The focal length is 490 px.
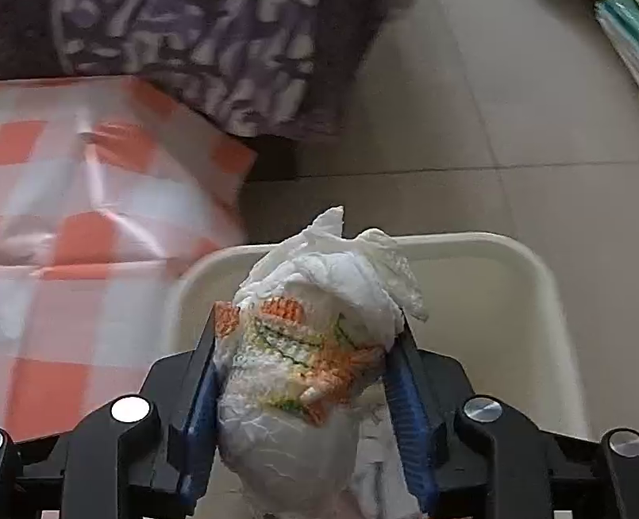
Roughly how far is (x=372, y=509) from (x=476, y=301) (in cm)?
19.5

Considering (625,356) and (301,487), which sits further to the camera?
(625,356)

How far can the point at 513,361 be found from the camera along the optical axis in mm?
311

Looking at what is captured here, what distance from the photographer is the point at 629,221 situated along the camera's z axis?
591 mm

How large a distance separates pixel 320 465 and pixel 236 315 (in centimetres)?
3.7

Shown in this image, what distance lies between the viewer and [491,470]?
0.214 ft

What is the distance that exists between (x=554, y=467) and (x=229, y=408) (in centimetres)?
6.1

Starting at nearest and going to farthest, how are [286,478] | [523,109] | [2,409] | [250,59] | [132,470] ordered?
[132,470] → [286,478] → [2,409] → [250,59] → [523,109]

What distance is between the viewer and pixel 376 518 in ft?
1.191

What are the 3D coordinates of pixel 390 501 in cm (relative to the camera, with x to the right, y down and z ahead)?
(5.9, 20.0, 36.6)

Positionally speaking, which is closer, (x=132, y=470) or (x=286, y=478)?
(x=132, y=470)

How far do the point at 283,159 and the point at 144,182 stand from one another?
1.038 feet

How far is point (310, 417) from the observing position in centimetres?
9.3

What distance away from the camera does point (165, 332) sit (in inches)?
10.72

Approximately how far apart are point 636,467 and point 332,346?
0.209ft

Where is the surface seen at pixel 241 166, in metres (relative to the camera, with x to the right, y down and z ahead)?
(-0.081, -0.096, 0.498)

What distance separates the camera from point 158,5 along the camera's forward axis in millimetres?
399

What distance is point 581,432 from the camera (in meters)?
0.223

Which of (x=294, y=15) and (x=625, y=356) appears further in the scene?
(x=625, y=356)

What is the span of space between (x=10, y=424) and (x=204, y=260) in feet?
0.541

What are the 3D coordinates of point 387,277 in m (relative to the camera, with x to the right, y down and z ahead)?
(0.017, 0.004, 0.119)

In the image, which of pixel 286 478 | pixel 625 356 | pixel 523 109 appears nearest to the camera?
pixel 286 478

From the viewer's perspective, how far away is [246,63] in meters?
0.407
